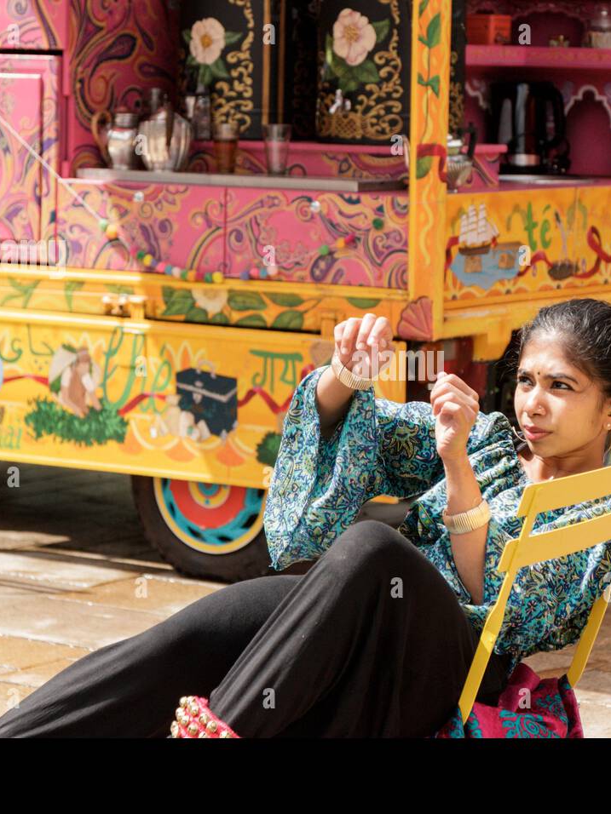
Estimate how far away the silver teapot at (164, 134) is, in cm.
593.0
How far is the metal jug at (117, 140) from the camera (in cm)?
596.1
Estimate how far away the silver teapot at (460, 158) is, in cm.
580.5
